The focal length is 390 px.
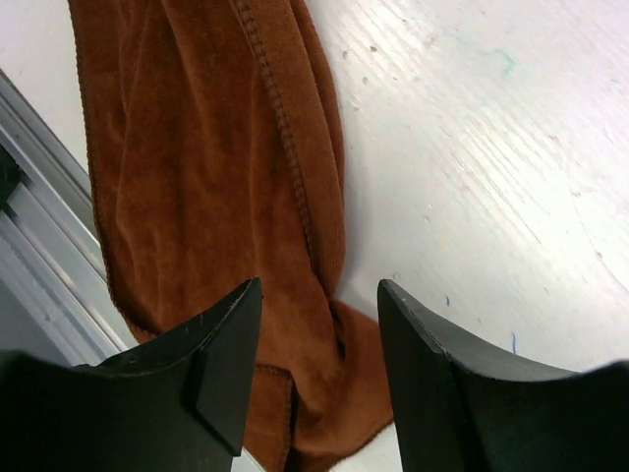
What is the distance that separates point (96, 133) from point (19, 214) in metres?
0.097

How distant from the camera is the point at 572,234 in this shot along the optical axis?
0.190 metres

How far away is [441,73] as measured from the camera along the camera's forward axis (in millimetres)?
195

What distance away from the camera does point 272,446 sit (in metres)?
0.237

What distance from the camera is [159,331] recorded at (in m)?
0.251

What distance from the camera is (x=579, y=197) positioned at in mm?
186

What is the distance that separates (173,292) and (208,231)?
46mm

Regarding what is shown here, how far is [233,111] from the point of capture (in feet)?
0.732

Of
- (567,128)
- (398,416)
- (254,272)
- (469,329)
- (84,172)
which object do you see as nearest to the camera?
(398,416)

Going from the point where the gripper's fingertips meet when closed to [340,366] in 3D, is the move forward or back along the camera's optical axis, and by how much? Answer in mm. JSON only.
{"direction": "forward", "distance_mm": 59}

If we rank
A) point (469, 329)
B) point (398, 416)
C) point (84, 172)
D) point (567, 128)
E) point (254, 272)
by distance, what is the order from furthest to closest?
point (84, 172) > point (254, 272) > point (469, 329) > point (567, 128) > point (398, 416)

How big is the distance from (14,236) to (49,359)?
9.6cm

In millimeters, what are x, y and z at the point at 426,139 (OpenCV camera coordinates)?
(54, -54, 201)

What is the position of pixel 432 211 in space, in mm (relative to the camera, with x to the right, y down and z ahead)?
(59, -16, 206)

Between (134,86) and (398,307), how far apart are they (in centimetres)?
20.8

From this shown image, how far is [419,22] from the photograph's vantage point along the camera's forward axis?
0.194m

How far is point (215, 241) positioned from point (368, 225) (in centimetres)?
9.5

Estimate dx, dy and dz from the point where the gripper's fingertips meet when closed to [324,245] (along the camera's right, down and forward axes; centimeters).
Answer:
(0.3, -1.6, 5.6)

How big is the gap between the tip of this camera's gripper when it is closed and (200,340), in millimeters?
68

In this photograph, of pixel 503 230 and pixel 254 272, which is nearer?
pixel 503 230

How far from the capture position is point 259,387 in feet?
0.783

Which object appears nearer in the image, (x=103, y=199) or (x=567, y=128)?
(x=567, y=128)

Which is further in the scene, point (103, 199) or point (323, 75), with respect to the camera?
point (103, 199)

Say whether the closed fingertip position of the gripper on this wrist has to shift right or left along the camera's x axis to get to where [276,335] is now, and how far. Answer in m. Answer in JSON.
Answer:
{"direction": "left", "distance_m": 0.025}

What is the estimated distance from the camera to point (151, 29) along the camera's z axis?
0.713 ft

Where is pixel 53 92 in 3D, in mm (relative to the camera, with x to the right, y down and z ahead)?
(-184, -102, 261)

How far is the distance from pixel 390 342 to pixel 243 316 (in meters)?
0.047
